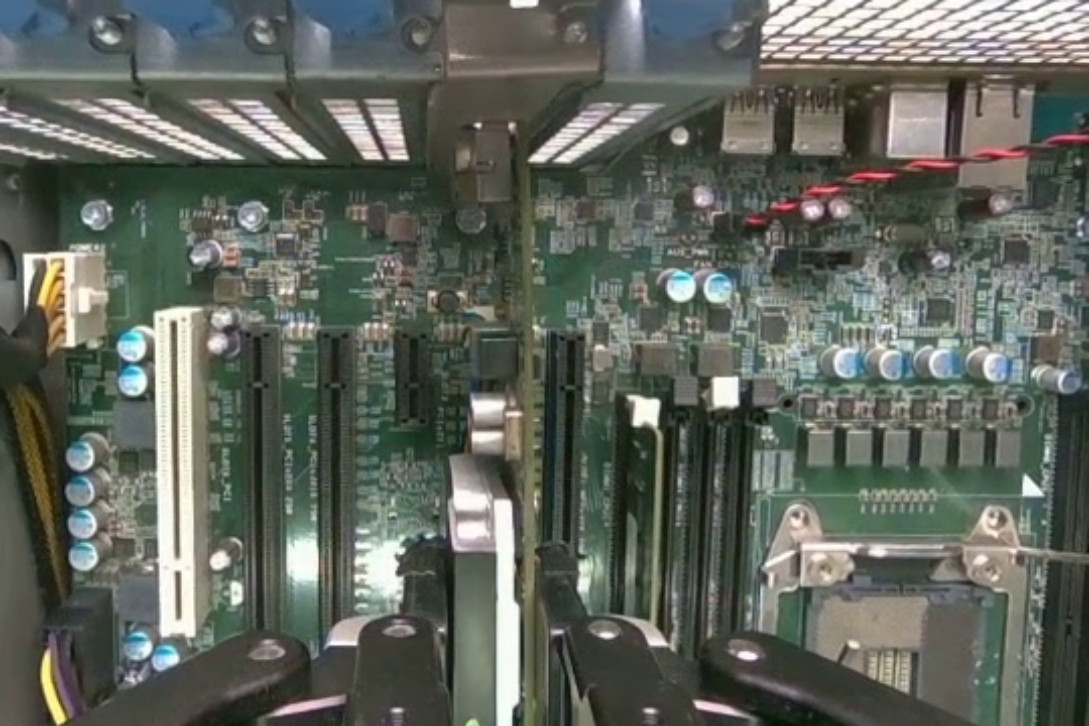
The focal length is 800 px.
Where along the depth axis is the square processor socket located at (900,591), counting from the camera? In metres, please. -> Close to 0.219 metres.
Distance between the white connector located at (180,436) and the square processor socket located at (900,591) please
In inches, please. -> Just about 7.9 inches.
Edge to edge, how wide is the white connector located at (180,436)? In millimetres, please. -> Just about 13 millimetres.
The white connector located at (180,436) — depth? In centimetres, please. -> About 20.3 centimetres from the camera.
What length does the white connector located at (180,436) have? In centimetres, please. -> 8.6 centimetres or so.
